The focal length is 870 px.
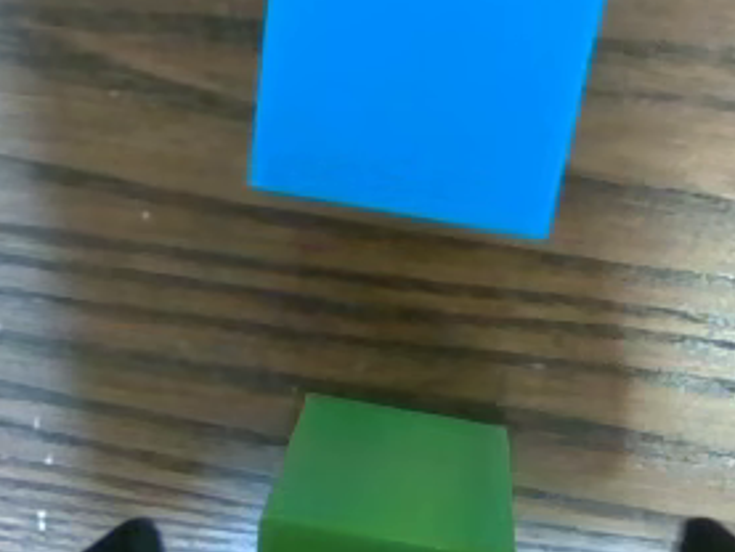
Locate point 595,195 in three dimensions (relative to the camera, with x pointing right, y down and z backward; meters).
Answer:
(0.026, -0.009, -0.098)

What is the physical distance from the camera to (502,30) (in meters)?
0.07

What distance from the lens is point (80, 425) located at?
0.376 ft

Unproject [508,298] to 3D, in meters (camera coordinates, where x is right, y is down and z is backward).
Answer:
(0.017, 0.003, -0.103)

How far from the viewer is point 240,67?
97mm

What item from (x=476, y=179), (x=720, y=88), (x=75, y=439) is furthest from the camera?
(x=75, y=439)

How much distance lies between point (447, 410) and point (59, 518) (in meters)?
0.06

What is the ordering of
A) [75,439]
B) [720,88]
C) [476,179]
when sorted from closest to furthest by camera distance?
[476,179] → [720,88] → [75,439]

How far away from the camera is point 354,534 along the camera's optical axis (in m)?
0.09

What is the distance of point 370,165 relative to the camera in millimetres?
73

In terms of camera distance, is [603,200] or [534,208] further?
[603,200]

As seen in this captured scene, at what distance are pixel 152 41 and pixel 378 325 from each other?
0.04 metres

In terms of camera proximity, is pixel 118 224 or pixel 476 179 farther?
pixel 118 224

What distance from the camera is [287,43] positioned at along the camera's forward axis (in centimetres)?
7.1

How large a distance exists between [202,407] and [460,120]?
58mm

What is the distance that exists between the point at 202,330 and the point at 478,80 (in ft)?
0.17

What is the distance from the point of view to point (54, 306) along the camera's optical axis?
0.359 feet

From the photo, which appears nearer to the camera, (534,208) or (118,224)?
(534,208)

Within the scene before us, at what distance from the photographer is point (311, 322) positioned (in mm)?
107

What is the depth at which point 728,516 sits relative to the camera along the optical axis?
11.0cm

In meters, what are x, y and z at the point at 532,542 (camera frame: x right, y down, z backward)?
(0.022, 0.036, -0.114)

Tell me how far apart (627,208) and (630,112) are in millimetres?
11
